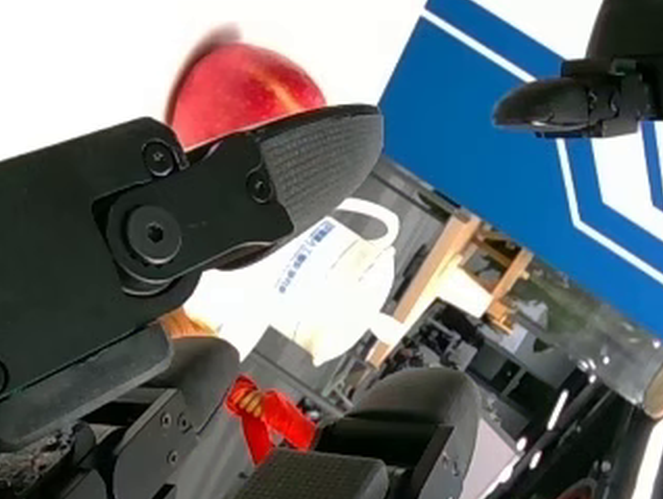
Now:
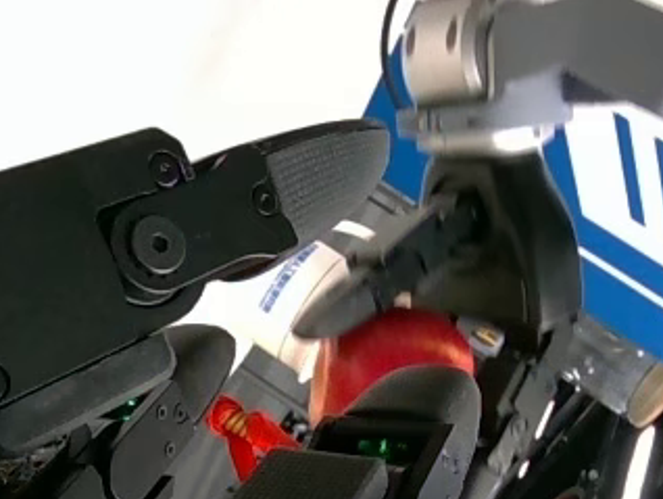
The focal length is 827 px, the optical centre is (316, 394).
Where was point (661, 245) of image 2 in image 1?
out of view
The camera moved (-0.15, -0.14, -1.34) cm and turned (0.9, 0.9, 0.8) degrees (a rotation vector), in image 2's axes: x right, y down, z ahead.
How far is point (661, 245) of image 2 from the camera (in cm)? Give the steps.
Match in image 1: out of view, so can't triangulate
Depth ≈ 117.6 cm
